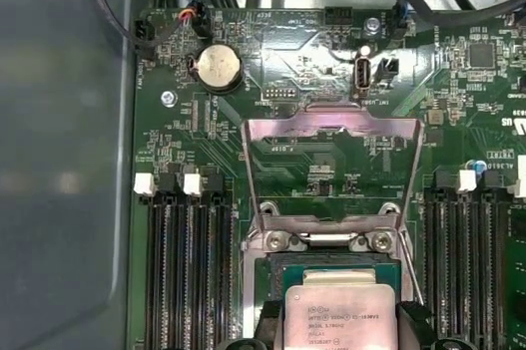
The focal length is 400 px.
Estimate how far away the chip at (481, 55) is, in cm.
18.5
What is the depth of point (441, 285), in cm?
17.7
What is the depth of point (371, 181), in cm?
18.2
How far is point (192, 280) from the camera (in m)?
0.176
